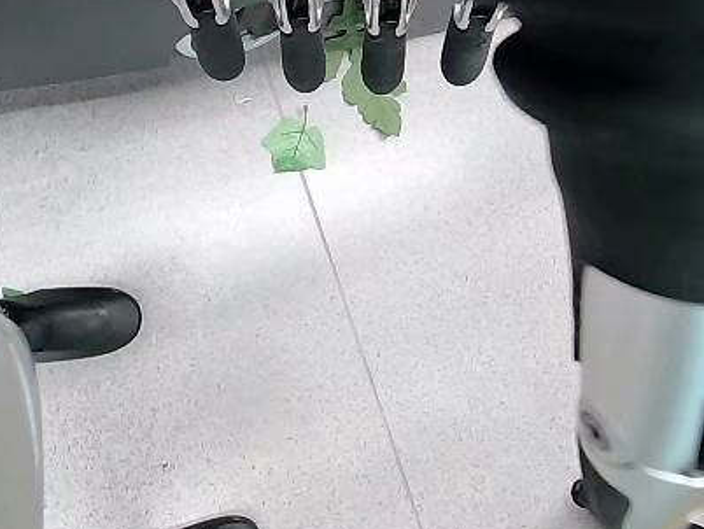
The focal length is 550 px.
Input: Check: pixel (503, 51) nearer than 0.05 meters to camera? Write 1 for yes and 0 for no.
Output: 0
Input: What's the camera's distance to pixel (65, 361)?
Output: It's roughly 0.561 meters from the lens.
Input: What's the straight distance from pixel (366, 331) over to pixel (503, 51)?
Output: Approximately 0.614 meters.
Input: I want to know how far pixel (335, 228) is from the camera.
Output: The depth is 0.684 meters.
Input: What distance is there between pixel (277, 221) and pixel (65, 361)?
Output: Just about 0.266 meters.
Input: Tell me how far into the scene pixel (298, 482) sits, measured from the camera.
Output: Looks like 0.613 meters.
